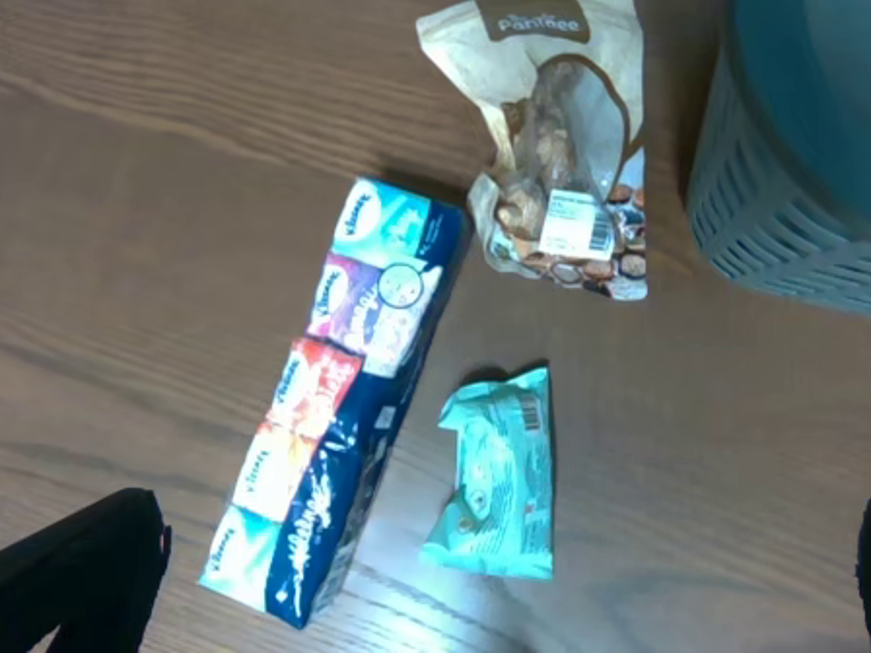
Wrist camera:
Q1. What gripper opening do I need for the tissues? (in inches) Digits only.
A1. 3.3

Q2. How far does the tissues extend at its longest? (in inches) Digits only.
A2. 10.4

Q3. How far apart are the tissues at pixel (331, 411) and the brown bag at pixel (547, 111) in real space, point to point? (in inches) Digits only.
A3. 8.9

